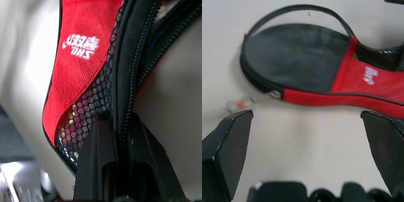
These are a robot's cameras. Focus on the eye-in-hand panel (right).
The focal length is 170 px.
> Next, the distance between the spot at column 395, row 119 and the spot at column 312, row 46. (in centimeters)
Roughly 21 cm
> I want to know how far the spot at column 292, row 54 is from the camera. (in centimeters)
Roughly 25 cm
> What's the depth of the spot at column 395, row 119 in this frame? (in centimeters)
Roughly 8 cm
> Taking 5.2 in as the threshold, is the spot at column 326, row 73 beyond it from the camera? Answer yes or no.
Yes
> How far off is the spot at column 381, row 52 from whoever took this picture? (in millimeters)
Roughly 262 mm
